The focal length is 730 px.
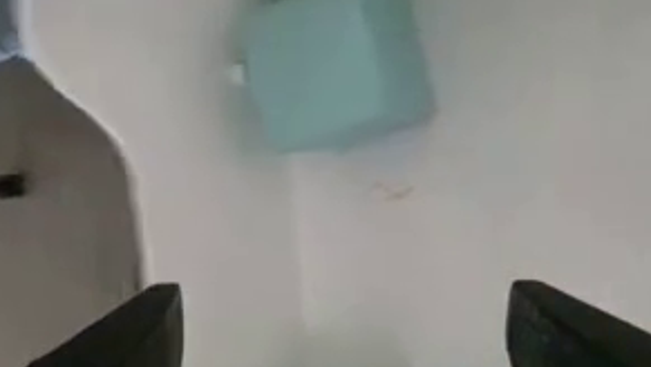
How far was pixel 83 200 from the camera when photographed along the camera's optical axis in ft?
4.168

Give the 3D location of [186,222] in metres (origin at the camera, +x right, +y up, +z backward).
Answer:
(-0.031, -0.009, -0.159)

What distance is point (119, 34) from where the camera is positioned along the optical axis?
141mm

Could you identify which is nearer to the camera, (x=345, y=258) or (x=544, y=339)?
(x=544, y=339)

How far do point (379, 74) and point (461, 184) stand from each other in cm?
3.4

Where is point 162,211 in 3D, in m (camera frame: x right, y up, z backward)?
(-0.035, -0.006, -0.153)

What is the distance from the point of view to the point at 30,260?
4.390ft

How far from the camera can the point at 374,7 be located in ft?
0.536

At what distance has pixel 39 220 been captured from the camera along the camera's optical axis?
4.328 feet

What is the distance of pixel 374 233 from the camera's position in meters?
0.185

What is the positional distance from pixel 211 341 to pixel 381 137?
63 mm

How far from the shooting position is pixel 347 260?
18.9cm

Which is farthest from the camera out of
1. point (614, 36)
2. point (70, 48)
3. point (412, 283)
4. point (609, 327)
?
point (412, 283)

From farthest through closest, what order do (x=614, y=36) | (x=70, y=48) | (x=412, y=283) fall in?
(x=412, y=283), (x=614, y=36), (x=70, y=48)

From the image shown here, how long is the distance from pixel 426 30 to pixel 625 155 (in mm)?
53

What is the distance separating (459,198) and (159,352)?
0.336 ft

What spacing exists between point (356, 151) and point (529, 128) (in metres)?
0.042

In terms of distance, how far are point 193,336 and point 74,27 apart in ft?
0.231

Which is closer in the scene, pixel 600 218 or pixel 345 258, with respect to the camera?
pixel 600 218

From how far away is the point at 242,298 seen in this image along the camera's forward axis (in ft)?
0.572

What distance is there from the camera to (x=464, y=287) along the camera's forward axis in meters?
0.176

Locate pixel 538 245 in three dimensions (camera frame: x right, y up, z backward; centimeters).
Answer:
(4.7, -1.4, -16.7)
